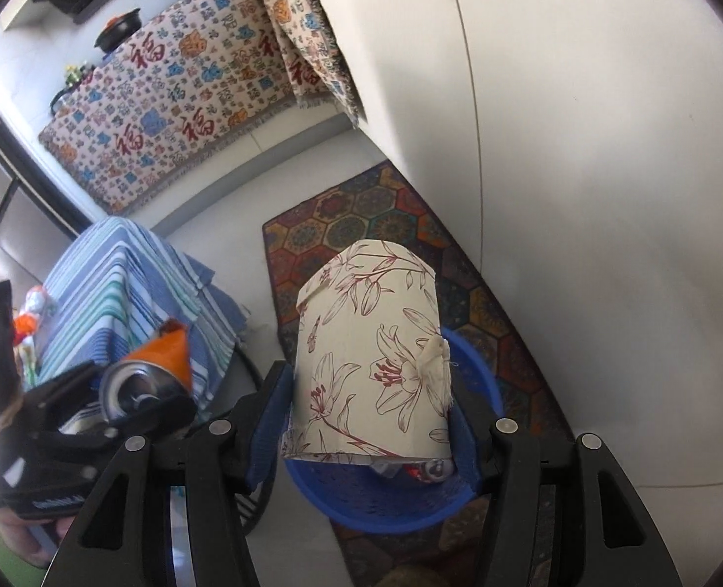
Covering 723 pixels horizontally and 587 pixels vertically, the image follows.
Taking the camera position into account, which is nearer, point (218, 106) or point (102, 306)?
point (102, 306)

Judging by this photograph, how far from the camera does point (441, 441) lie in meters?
0.090

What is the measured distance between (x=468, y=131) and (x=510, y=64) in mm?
135

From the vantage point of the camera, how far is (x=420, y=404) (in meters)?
0.094

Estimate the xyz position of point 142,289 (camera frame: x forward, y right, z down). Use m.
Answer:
(0.333, -0.293, -0.006)

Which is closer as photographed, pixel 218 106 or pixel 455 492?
pixel 455 492

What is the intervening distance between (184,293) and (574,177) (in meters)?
0.556

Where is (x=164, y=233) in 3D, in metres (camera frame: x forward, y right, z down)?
(1.140, -0.878, -0.265)

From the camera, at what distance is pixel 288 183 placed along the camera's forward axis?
40.96 inches

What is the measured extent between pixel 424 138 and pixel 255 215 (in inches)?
28.67

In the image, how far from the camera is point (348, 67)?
0.605 meters

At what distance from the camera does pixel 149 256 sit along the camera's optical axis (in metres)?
0.399

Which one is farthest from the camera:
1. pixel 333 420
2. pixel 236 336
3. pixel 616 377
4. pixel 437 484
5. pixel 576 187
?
pixel 236 336

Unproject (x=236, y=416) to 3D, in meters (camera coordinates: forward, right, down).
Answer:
(0.090, -0.042, 0.041)

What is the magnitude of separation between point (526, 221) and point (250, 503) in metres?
0.704

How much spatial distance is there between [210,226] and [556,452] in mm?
1235

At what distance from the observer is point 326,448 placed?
8.8 centimetres

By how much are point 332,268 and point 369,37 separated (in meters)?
0.488

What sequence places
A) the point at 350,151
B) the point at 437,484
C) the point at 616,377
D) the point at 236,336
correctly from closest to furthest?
the point at 616,377, the point at 437,484, the point at 236,336, the point at 350,151

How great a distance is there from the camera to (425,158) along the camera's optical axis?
0.500 m

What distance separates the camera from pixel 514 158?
0.251 metres

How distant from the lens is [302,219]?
90.1 centimetres

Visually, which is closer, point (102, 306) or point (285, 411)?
point (285, 411)
